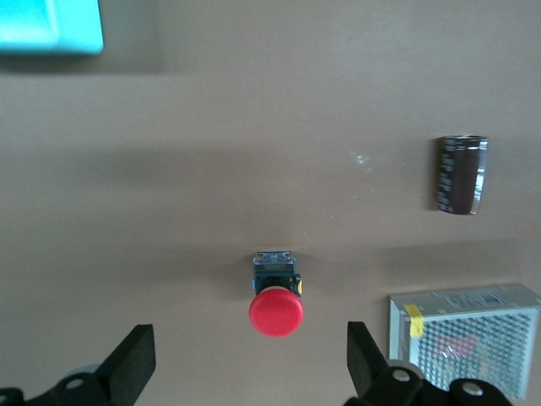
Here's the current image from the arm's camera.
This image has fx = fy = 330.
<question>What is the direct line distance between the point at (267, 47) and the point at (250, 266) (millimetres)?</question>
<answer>~185 mm</answer>
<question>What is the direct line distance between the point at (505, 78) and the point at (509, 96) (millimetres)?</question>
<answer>~15 mm</answer>
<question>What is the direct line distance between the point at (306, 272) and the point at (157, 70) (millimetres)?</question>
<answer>~212 mm</answer>
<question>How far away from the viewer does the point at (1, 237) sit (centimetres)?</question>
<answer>~28.7 cm</answer>
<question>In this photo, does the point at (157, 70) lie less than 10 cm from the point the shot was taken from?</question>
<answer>No</answer>
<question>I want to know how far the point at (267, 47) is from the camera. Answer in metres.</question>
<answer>~0.248 m</answer>
